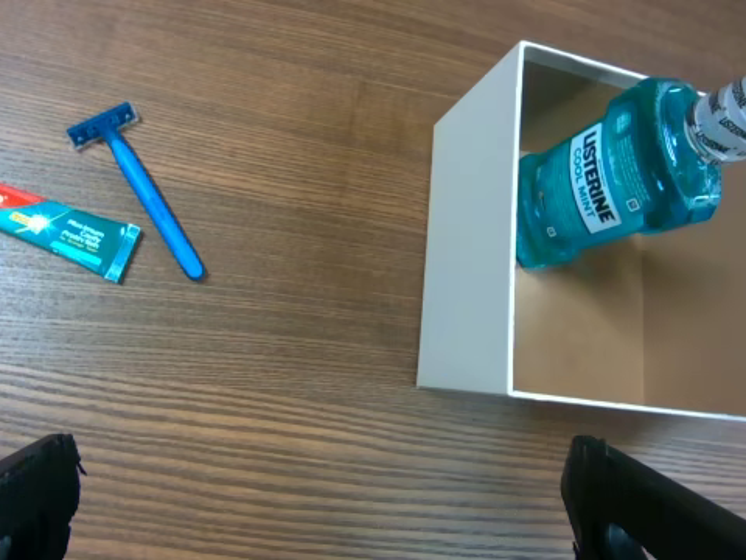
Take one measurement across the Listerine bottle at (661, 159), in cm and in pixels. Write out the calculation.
Physical size ≈ 7.2 cm
Edge pixels: (638, 83), (681, 224)
Size in the image = √((681 - 638)² + (224 - 83)²) = 147 px
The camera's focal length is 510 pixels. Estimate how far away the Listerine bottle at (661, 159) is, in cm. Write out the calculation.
Distance from the camera = focal length × physical size / size in the image = 510 × 7.2 / 147 = 25.0 cm
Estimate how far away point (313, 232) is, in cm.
32.6
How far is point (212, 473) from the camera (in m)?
0.287
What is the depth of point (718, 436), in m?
0.377
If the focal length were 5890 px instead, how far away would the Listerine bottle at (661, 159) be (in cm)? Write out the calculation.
Distance from the camera = focal length × physical size / size in the image = 5890 × 7.2 / 147 = 288.5 cm
